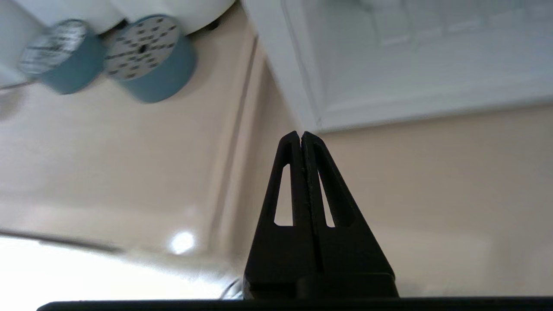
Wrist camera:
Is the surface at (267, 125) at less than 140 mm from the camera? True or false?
False.
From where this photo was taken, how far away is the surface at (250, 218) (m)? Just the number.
0.278
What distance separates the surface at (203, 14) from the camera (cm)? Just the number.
39.0
